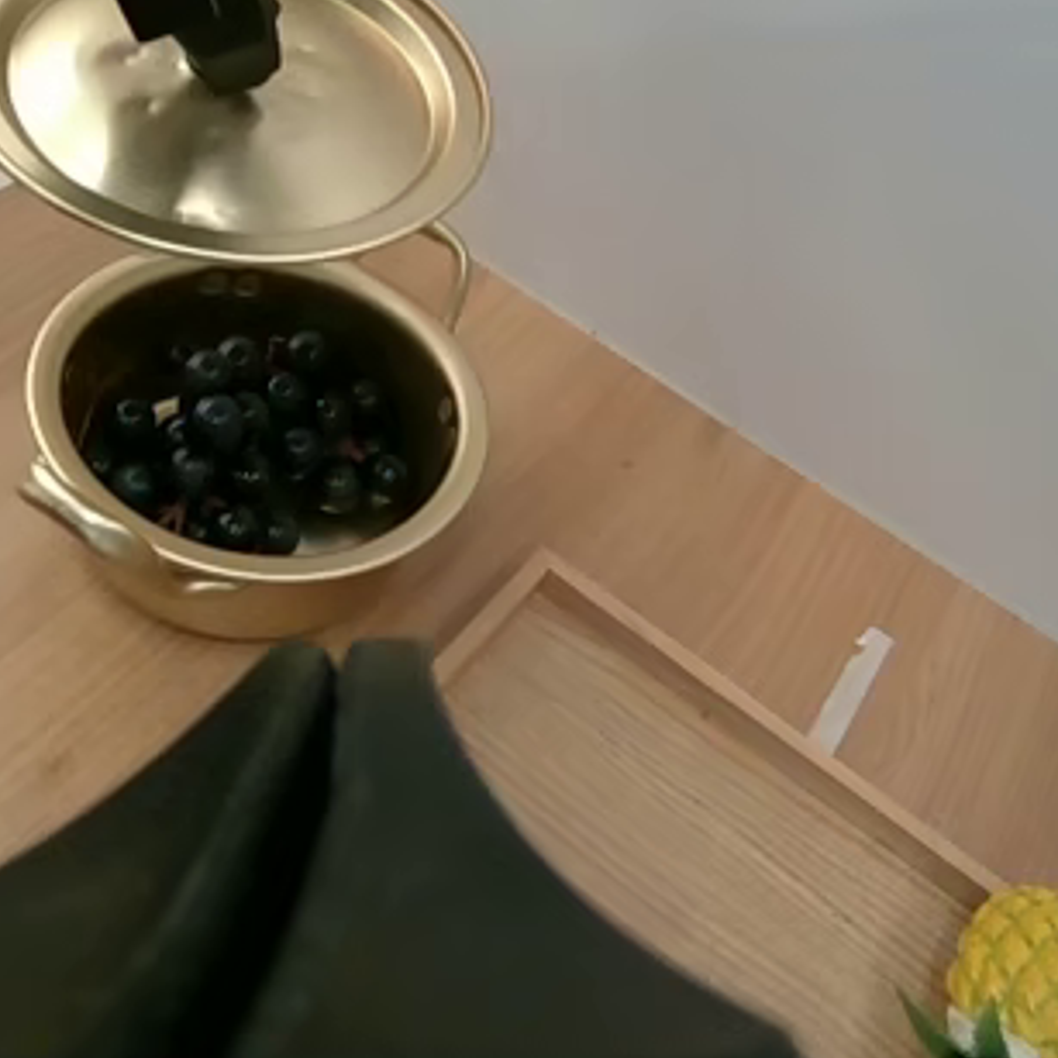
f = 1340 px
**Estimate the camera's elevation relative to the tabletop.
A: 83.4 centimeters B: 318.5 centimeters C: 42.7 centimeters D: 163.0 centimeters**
C

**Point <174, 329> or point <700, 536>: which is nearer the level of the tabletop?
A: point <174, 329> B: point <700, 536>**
B

